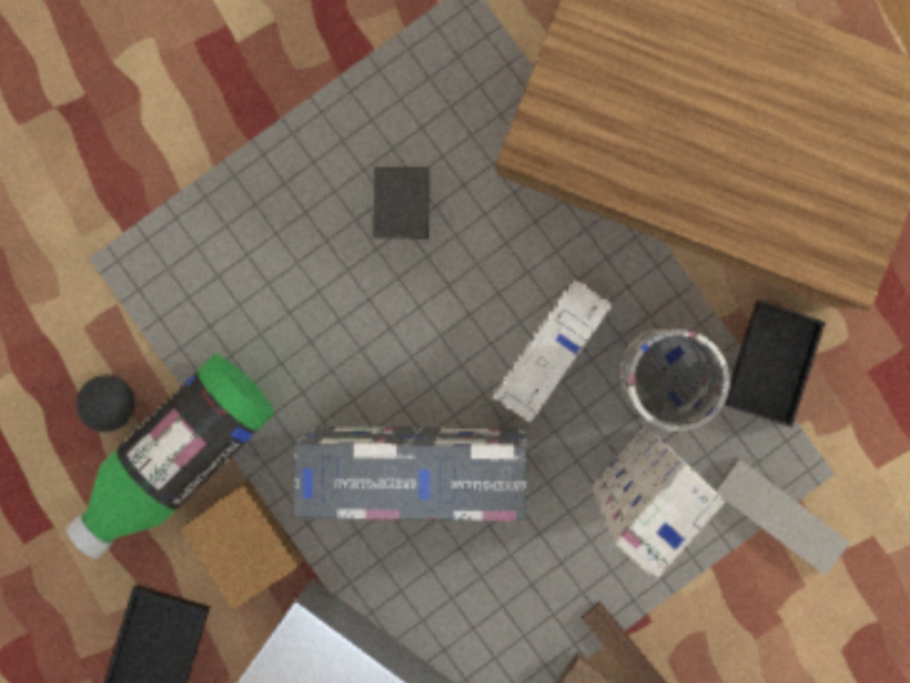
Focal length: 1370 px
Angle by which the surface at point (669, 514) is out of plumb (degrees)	90
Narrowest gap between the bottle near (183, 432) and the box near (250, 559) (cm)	1.0
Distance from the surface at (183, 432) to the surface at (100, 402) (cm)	6.7
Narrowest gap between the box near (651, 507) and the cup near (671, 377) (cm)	0.8
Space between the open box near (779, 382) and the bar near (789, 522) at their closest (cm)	3.2
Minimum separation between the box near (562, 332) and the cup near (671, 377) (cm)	2.7
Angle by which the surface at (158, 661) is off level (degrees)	0
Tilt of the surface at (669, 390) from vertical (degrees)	89
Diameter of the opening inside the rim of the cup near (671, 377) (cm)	5.7
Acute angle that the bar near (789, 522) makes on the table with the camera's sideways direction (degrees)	37
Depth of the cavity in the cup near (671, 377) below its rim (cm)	9.3
